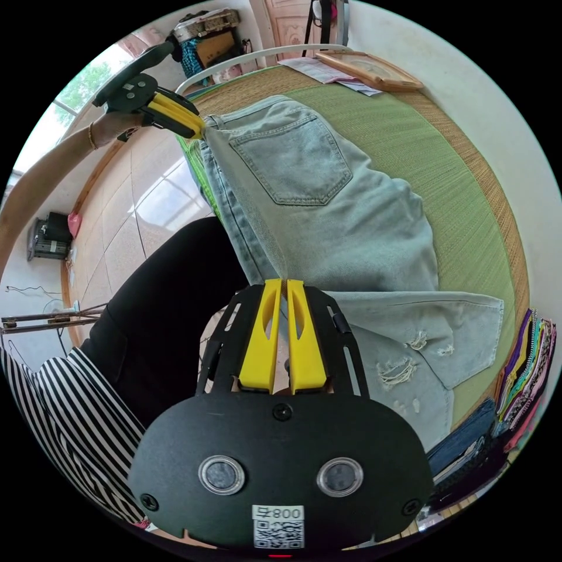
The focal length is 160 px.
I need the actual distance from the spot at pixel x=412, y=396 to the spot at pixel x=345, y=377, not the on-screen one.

roughly 454 mm

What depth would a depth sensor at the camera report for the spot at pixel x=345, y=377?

roughly 61 mm

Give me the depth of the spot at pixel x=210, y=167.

roughly 311 mm

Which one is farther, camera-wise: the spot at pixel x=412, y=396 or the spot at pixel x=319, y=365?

the spot at pixel x=412, y=396

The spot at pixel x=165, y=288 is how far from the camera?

roughly 253 mm

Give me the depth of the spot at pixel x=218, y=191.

roughly 306 mm

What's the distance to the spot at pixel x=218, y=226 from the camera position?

roughly 330 mm

